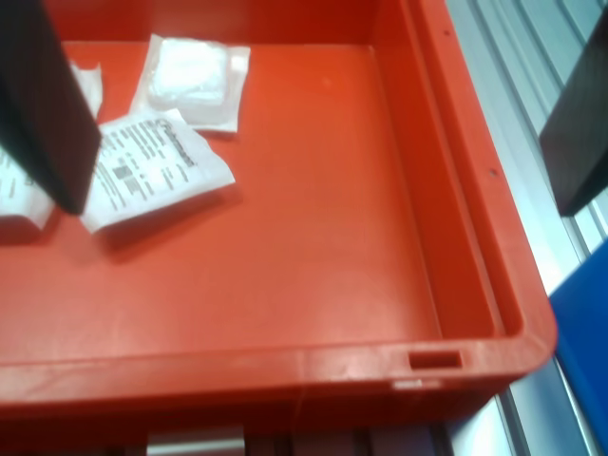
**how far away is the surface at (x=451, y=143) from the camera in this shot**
31.2 centimetres.

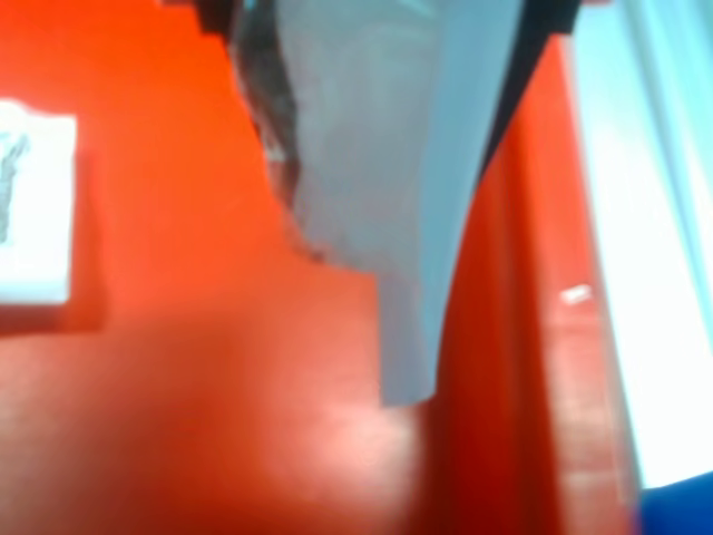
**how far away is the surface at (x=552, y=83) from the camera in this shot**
18.7 centimetres.

